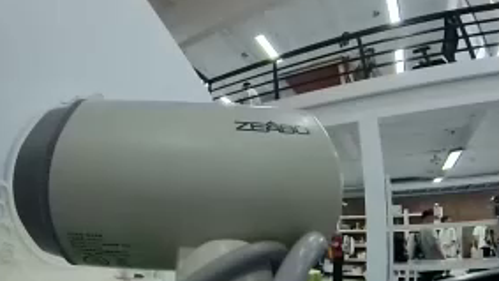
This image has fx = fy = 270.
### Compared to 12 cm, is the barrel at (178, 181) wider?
no

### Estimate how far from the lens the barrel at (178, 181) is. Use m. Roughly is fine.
Around 0.10 m.

